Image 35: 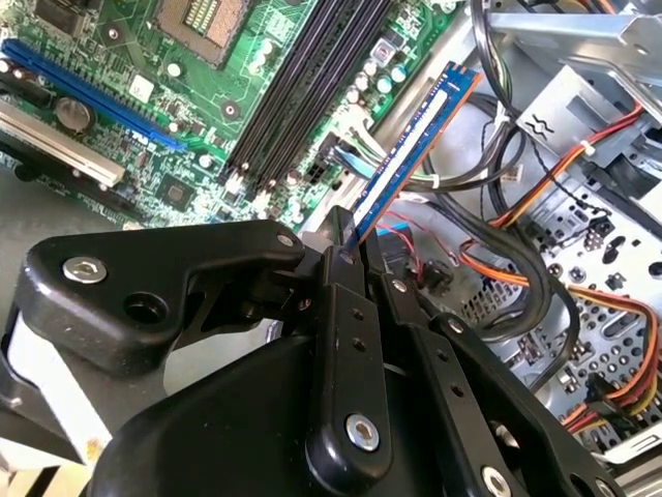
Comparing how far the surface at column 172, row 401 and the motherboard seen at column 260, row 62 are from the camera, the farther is the motherboard seen at column 260, row 62.
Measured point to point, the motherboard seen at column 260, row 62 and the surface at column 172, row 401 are 23 centimeters apart.
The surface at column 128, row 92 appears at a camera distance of 25 centimeters.
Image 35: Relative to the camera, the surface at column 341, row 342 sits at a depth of 8 centimeters.
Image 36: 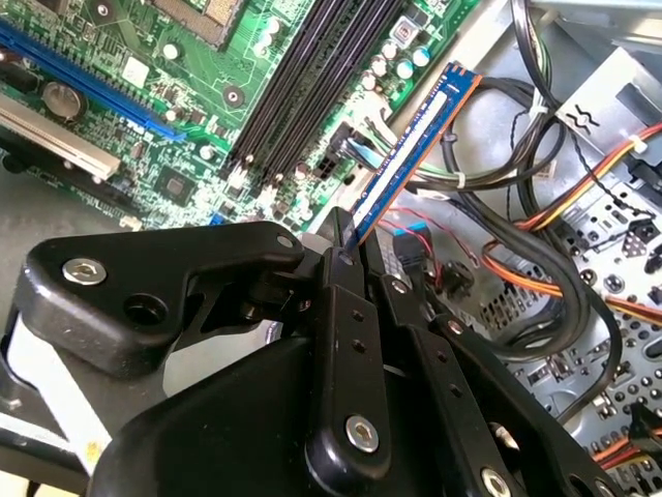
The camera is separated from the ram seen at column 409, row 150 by 14 centimeters.
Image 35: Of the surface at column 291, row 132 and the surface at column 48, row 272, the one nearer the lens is the surface at column 48, row 272.
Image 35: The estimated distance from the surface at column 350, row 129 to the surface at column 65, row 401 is 21 centimeters.
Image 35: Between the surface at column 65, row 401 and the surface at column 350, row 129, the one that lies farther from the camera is the surface at column 350, row 129.
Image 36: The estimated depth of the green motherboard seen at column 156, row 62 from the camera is 22 centimeters.
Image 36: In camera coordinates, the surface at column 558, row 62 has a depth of 22 centimeters.
